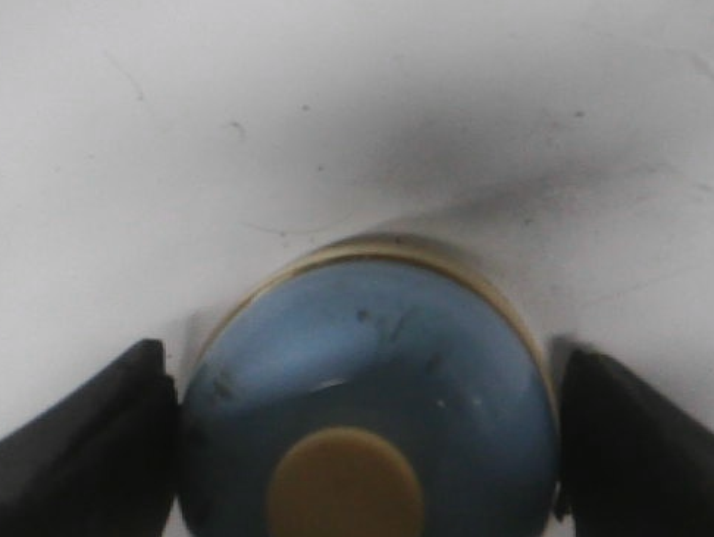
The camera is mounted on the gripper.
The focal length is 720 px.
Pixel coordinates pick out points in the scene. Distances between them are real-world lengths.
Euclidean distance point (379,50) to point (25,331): 8 cm
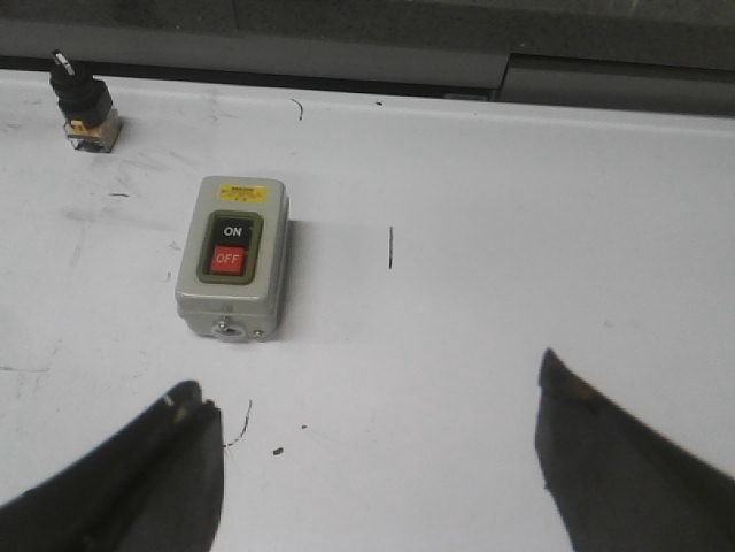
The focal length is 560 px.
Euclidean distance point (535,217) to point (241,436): 26 cm
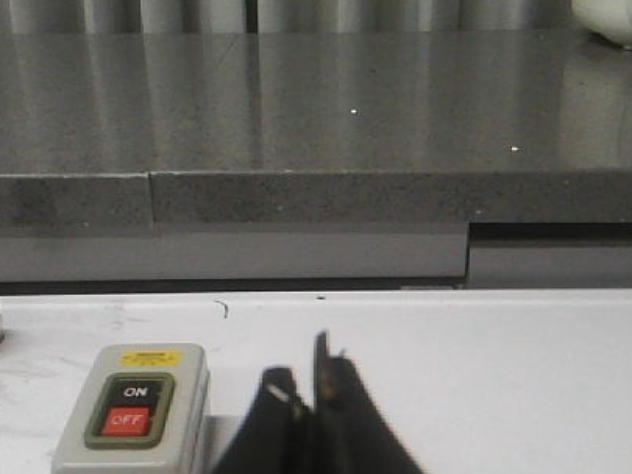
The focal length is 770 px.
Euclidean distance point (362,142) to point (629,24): 47 cm
